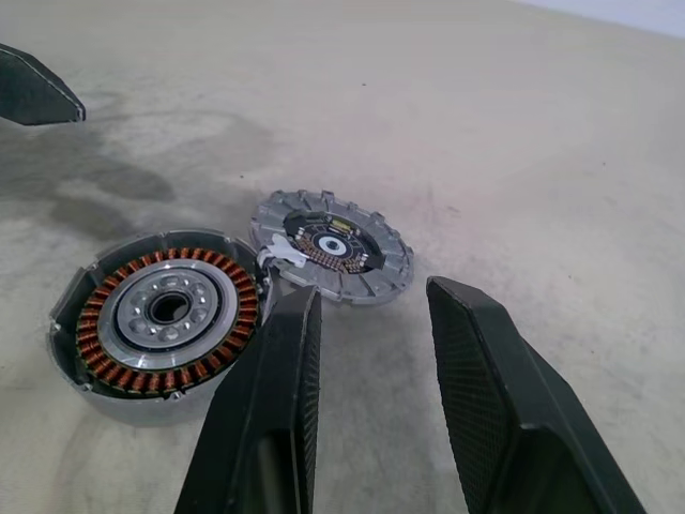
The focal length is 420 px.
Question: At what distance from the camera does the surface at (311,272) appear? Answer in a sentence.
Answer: From where the picture was taken, the surface at (311,272) is about 17.6 centimeters away.

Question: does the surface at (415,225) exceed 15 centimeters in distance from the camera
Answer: yes

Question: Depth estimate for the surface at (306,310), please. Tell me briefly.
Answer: The surface at (306,310) sits 7.9 centimeters from the camera.

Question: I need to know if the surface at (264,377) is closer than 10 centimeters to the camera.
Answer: yes

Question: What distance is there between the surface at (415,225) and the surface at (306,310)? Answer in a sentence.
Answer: distance from the surface at (415,225) to the surface at (306,310) is roughly 17.0 centimeters

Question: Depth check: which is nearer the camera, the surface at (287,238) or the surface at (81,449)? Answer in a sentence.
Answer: When the surface at (287,238) and the surface at (81,449) are compared by distance to the camera, the closer is the surface at (81,449).

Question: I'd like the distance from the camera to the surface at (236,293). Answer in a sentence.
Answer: Measured from the camera, the surface at (236,293) is 15.7 centimeters away.

